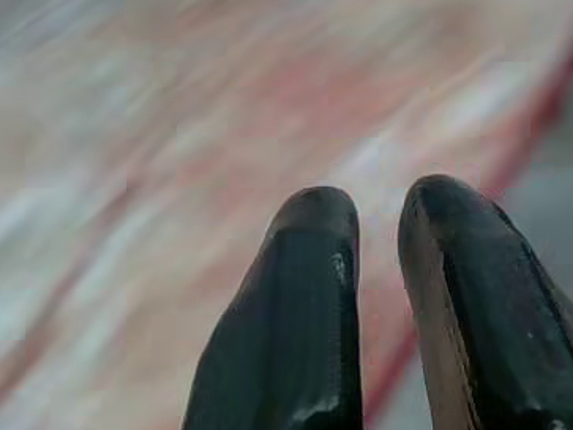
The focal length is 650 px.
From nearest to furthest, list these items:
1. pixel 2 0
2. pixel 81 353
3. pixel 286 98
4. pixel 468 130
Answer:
pixel 81 353, pixel 468 130, pixel 286 98, pixel 2 0

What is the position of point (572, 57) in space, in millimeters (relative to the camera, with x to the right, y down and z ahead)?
(163, -89, 344)

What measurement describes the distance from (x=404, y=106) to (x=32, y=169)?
0.231 m

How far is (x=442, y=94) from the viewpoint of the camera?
34.3 centimetres

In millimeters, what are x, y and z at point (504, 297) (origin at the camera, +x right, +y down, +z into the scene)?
(22, 8, 64)

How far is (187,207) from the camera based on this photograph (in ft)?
1.061

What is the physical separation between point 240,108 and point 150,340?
0.587ft

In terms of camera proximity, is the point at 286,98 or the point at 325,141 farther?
the point at 286,98

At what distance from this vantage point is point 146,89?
1.480 ft

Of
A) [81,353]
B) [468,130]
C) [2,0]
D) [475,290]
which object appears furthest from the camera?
[2,0]

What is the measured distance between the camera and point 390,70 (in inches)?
14.99

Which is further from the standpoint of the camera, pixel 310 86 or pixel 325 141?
pixel 310 86

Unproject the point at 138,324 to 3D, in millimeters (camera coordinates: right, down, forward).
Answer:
(-60, 44, 267)

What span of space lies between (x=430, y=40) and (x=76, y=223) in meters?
0.241

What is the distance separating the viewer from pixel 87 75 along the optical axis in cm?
50.1

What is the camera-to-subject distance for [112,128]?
16.38 inches

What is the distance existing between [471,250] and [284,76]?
0.354 meters

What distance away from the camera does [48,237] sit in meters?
0.336

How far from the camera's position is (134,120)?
0.416m

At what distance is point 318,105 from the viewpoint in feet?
1.217

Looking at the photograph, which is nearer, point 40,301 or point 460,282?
point 460,282

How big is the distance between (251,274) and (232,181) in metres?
0.256

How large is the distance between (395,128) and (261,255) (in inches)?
10.27
